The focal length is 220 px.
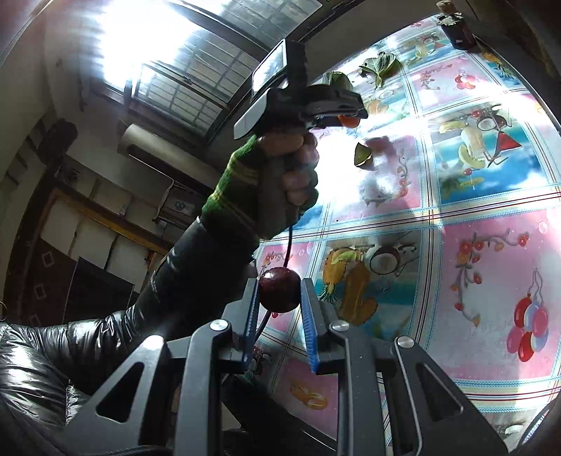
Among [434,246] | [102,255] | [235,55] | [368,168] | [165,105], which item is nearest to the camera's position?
[434,246]

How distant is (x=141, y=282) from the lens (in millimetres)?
1852

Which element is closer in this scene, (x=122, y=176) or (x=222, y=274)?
(x=222, y=274)

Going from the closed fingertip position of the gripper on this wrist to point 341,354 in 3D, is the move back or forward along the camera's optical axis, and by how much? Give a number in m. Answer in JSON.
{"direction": "back", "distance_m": 0.063}

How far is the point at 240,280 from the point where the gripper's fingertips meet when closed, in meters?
0.093

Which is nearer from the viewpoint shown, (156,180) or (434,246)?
(434,246)

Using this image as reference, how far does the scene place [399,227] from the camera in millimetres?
184

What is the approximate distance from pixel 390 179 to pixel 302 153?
112 millimetres

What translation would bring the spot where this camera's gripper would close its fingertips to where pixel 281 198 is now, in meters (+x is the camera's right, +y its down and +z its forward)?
(0.002, -0.066, 0.061)

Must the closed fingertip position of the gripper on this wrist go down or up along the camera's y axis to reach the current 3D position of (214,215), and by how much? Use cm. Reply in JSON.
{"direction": "up", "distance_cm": 5.1}

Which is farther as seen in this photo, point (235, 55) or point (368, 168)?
point (235, 55)

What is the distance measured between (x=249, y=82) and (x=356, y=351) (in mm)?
1773

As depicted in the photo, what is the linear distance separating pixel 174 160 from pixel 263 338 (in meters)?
2.050

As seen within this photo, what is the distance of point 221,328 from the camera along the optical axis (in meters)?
0.075

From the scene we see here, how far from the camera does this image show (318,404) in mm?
152

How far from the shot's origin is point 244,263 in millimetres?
211

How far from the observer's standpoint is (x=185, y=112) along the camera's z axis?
1896 mm

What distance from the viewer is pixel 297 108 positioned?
6.18 inches

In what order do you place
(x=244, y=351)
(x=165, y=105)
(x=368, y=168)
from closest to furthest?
(x=244, y=351) → (x=368, y=168) → (x=165, y=105)

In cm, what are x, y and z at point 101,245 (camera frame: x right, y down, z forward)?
(-176.9, 14.6, 162.6)

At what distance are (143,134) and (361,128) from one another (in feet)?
6.907

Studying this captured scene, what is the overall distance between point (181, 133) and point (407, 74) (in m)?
2.268

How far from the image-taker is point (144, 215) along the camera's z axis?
1893 mm

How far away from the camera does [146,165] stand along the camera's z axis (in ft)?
6.029

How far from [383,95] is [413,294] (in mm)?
322

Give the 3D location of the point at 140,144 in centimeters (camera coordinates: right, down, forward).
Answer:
(-130.6, -82.1, 162.7)

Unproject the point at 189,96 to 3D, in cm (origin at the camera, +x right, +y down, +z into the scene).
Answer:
(-87.4, -132.8, 170.1)
